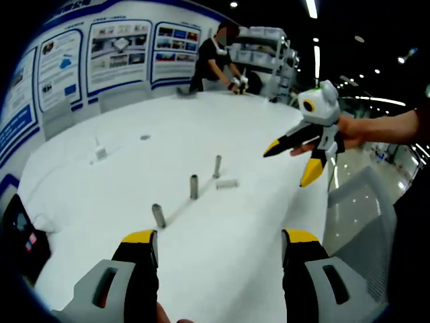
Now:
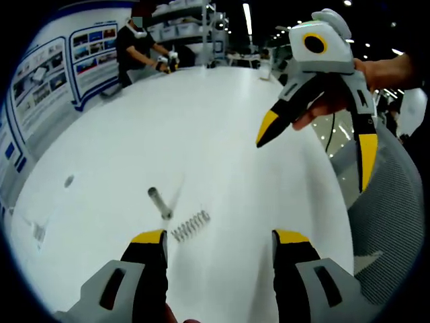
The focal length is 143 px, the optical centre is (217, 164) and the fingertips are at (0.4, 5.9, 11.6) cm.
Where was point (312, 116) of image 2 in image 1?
[303, 150]
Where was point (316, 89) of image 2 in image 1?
[310, 134]
